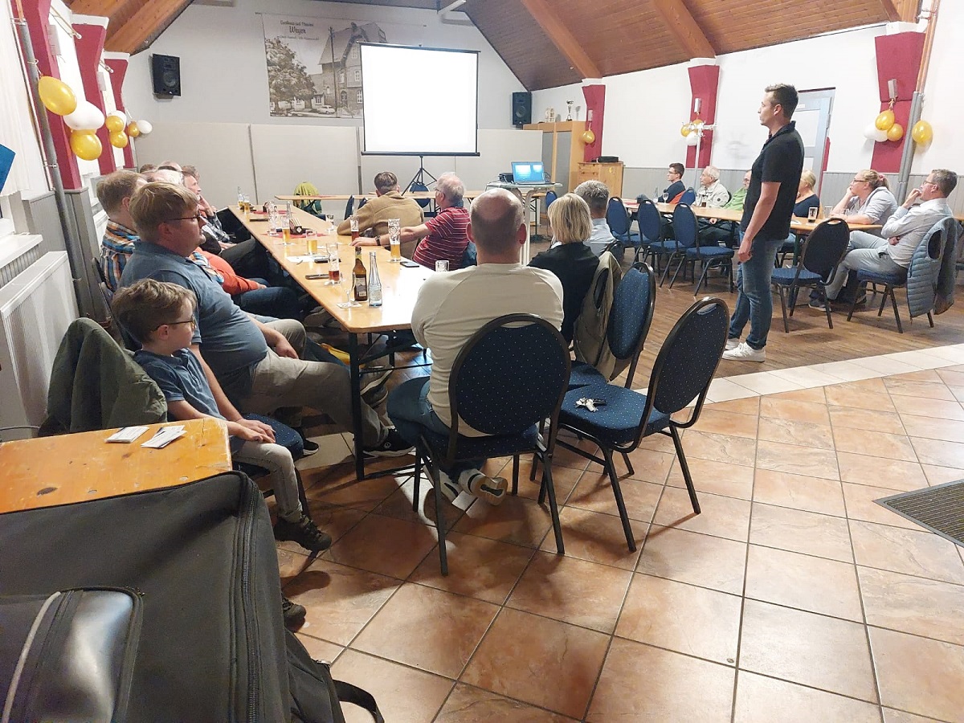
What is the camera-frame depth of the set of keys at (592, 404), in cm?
220.7
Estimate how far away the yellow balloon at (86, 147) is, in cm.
405.1
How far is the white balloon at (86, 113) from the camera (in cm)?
389.6
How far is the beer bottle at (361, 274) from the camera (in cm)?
279.7
